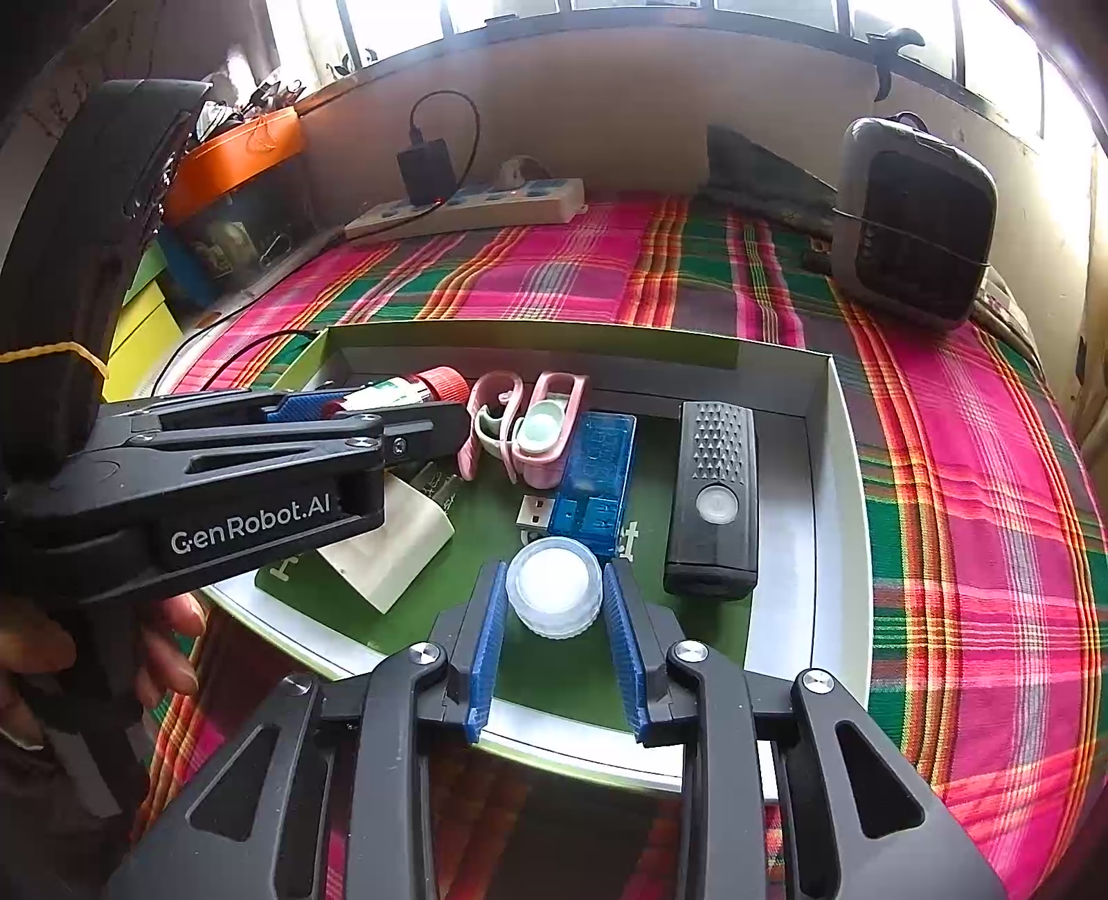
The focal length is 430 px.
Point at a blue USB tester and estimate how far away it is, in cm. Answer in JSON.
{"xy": [589, 485], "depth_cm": 13.9}
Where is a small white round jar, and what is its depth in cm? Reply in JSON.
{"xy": [555, 589], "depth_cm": 11.3}
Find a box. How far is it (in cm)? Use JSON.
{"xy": [838, 485], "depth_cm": 11.6}
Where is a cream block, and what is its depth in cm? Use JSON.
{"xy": [395, 547], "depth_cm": 12.8}
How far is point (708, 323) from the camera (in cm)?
21.3
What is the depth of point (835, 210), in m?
0.193
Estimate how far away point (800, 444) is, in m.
0.152
